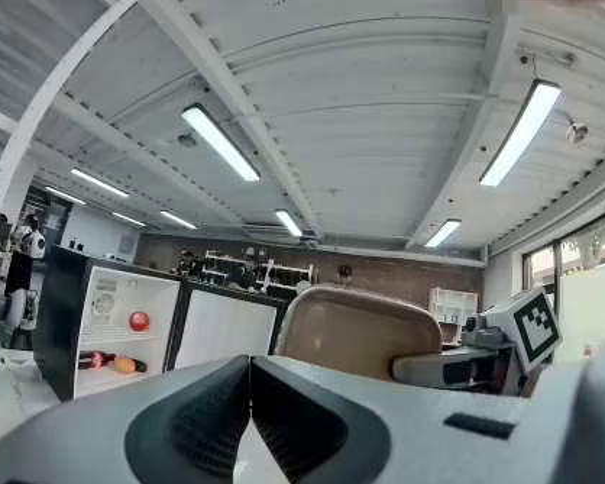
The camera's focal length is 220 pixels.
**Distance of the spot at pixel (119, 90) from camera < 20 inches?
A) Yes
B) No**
B) No

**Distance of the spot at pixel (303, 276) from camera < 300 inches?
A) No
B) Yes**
B) Yes

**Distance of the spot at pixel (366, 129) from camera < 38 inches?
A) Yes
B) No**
B) No

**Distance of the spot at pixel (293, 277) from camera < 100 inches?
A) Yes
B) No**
B) No

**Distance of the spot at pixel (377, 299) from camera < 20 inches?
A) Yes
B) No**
A) Yes

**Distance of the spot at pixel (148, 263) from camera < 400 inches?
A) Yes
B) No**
A) Yes

